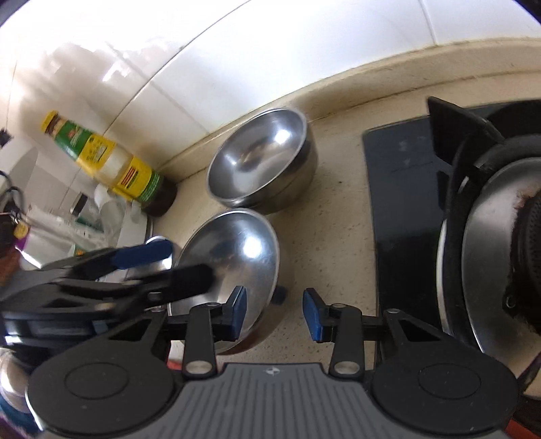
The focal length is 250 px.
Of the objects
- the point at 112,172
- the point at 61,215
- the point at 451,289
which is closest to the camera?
the point at 451,289

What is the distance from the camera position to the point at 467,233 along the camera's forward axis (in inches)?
4.96

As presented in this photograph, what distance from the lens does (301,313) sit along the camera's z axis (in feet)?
0.61

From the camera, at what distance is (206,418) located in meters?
0.04

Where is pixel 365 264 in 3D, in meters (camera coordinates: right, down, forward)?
(0.067, 0.022, 0.173)

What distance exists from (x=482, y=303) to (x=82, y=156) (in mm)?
465

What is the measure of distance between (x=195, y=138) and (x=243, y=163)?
0.486 feet

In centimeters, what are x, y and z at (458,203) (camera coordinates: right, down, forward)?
(12.5, -2.0, 13.4)

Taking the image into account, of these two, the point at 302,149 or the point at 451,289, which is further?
the point at 302,149

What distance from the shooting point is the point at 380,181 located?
19.0 centimetres

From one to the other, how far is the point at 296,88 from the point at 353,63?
76mm

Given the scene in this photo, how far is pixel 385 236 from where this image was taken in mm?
168

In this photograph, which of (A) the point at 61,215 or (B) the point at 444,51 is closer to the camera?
(B) the point at 444,51

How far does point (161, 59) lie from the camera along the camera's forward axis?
0.23 metres

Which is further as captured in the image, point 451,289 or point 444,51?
point 444,51

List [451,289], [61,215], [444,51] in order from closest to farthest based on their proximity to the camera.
[451,289]
[444,51]
[61,215]

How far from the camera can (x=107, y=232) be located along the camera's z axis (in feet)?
1.19

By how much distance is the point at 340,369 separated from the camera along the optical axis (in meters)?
0.06

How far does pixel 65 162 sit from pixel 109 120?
0.22m

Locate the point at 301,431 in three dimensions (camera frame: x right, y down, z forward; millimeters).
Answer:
(6, 38, 37)

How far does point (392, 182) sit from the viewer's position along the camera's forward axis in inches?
7.18

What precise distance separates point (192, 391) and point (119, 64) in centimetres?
36.6

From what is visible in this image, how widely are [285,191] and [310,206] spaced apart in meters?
0.04
